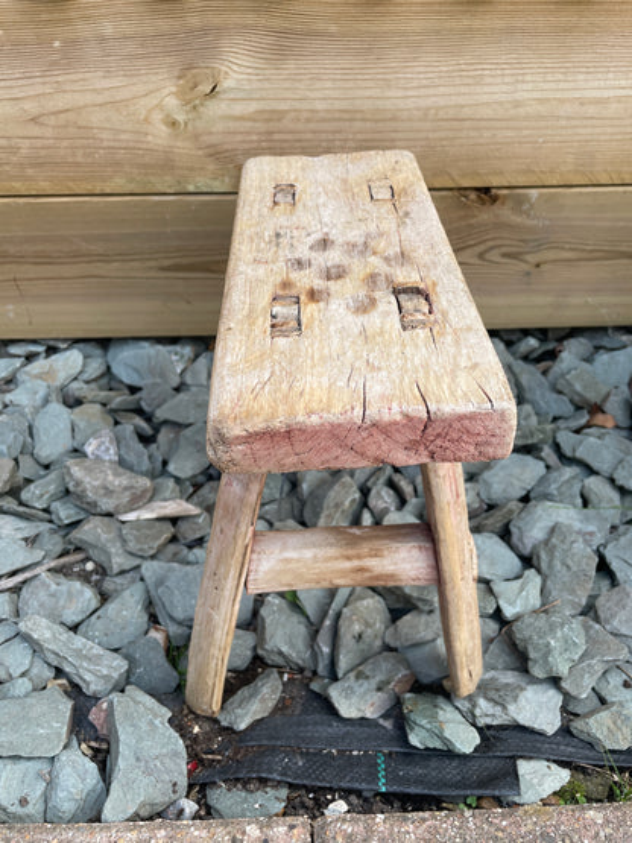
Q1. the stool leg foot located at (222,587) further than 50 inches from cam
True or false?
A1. false

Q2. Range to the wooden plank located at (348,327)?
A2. 26.9 inches

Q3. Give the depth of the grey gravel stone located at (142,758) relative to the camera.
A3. 30.2 inches

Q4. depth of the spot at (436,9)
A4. 36.8 inches

